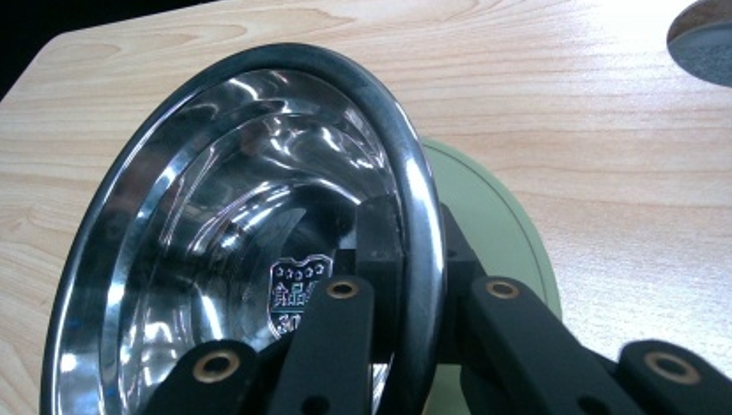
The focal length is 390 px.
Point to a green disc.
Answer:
(495, 225)

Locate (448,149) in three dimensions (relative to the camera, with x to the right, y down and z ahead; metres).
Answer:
(0.033, -0.024, 0.156)

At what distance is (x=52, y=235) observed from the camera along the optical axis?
241mm

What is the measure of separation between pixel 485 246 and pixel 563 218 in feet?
0.09

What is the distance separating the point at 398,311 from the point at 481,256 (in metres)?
0.07

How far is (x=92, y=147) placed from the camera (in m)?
0.27

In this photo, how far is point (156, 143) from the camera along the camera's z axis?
166 millimetres

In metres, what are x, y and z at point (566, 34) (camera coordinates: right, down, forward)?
(0.086, -0.075, 0.164)

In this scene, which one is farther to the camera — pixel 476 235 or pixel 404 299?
pixel 476 235

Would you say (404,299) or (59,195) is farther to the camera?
(59,195)

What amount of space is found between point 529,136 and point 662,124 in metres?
0.04

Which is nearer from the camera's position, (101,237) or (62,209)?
(101,237)

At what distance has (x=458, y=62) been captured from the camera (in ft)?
0.59

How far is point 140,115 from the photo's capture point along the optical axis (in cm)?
26.6

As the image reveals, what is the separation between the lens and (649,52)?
14.6cm

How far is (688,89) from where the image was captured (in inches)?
5.32

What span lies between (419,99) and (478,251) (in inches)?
3.17

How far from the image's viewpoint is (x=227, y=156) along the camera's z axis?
0.17m
